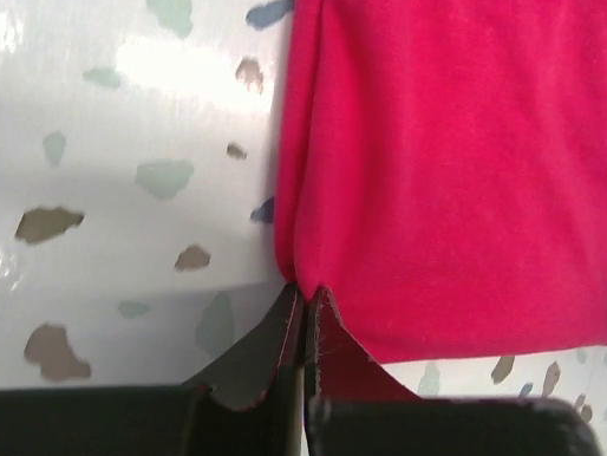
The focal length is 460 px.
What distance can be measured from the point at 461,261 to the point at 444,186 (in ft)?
0.099

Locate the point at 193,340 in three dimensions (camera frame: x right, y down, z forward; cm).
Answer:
(-3.3, 3.4, 14.3)

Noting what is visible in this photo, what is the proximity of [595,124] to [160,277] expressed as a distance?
0.188 metres

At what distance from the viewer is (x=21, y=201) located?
0.385ft

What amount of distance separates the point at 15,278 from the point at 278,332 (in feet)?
0.230

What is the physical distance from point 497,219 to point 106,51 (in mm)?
146

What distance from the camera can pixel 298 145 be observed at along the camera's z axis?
14.2 cm

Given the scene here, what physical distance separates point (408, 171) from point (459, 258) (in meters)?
0.042

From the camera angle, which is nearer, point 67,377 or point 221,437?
point 221,437

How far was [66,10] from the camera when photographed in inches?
4.44

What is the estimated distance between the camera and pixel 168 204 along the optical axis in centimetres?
13.2

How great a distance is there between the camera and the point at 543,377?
0.222 m

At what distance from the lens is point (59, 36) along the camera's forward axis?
4.46 inches

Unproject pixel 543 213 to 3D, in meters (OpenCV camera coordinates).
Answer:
(0.101, -0.006, 0.187)

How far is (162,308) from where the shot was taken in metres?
0.137

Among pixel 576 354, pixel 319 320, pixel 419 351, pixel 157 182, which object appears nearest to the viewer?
pixel 319 320

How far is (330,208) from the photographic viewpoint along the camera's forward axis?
14.6 cm

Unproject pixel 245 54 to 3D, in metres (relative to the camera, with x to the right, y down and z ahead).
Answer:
(-0.017, -0.050, 0.132)

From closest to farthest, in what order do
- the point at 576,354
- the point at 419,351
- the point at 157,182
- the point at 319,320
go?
the point at 319,320 < the point at 157,182 < the point at 419,351 < the point at 576,354

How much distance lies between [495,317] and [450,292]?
0.091 ft

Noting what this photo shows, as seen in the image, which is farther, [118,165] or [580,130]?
[580,130]

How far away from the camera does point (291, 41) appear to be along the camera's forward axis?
0.448 ft

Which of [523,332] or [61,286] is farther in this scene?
[523,332]
